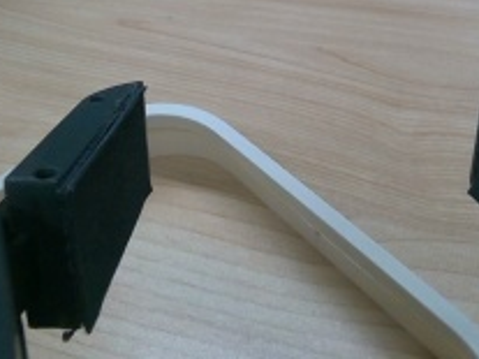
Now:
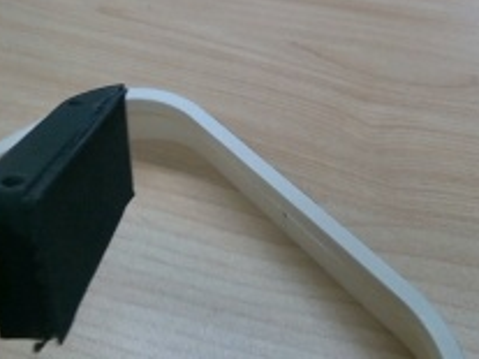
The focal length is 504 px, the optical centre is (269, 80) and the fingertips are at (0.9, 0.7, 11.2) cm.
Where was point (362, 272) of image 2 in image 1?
[401, 292]
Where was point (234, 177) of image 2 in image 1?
[262, 192]
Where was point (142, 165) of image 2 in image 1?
[165, 182]
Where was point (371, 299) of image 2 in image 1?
[413, 322]
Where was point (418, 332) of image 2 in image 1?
[465, 357]
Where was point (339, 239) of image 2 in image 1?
[373, 257]
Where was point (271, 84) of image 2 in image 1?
[297, 93]
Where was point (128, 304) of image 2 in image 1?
[156, 331]
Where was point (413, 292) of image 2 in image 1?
[456, 314]
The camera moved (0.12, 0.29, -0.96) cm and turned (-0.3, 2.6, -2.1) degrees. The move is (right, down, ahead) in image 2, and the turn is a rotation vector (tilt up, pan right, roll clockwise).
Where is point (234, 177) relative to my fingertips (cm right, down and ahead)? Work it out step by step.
In image 1: (262, 192)
Lens distortion: small
Corrected for the turn = (262, 192) rotated by (0.3, -2.6, 2.1) degrees = (235, 189)
Disparity in y = 189 - 177 = 12 px
Pixels from centre = 189 - 80 = 109 px
Depth = (focal length * move down - pixels from centre * move ahead) / disparity = (504 * 0.29 - 109 * (-0.96)) / 12 = (146.16 - (-104.64)) / 12 = 250.8 / 12 = 20.9 cm
Right of the camera = (x - centre x) * depth / focal length = (234 - 269) * 20.9 / 504 = -1.5 cm
Down from the camera = (y - centre y) * depth / focal length = (177 - 80) * 20.9 / 504 = 4.0 cm
From the fingertips = (right, down, depth) - fingertips = (-1.5, 4.0, 20.9) - (0.9, 0.7, 11.2) = (-2.4, 3.3, 9.7) cm
Between the fingers? no
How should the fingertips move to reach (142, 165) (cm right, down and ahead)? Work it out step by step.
In image 1: (165, 182)
Lens distortion: small
Corrected for the turn = (165, 182) rotated by (0.3, -2.6, 2.1) degrees = (137, 176)
Disparity in y = 176 - 165 = 11 px
Pixels from centre = 176 - 80 = 96 px
Depth = (focal length * move down - pixels from centre * move ahead) / disparity = (504 * 0.29 - 96 * (-0.96)) / 11 = (146.16 - (-92.16)) / 11 = 238.32 / 11 = 21.7 cm
Right of the camera = (x - centre x) * depth / focal length = (142 - 269) * 21.7 / 504 = -5.5 cm
Down from the camera = (y - centre y) * depth / focal length = (165 - 80) * 21.7 / 504 = 3.7 cm
From the fingertips = (right, down, depth) - fingertips = (-5.5, 3.7, 21.7) - (0.9, 0.7, 11.2) = (-6.4, 3.0, 10.5) cm
Between the fingers? no
